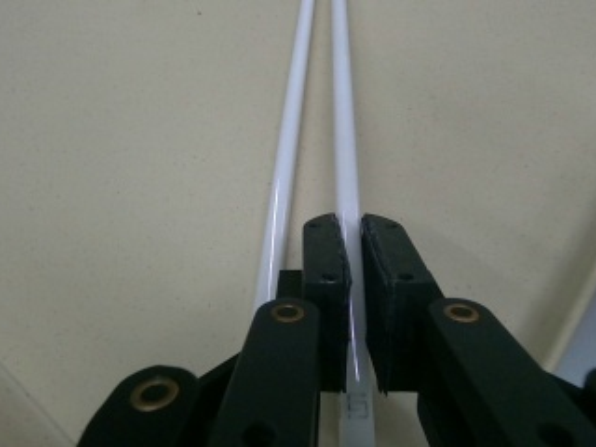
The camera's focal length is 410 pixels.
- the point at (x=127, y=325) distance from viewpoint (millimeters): 116
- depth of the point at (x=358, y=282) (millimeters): 91
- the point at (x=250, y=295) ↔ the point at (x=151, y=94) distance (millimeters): 84
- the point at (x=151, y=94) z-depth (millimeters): 148
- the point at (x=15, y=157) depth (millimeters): 142
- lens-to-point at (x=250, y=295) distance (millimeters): 116
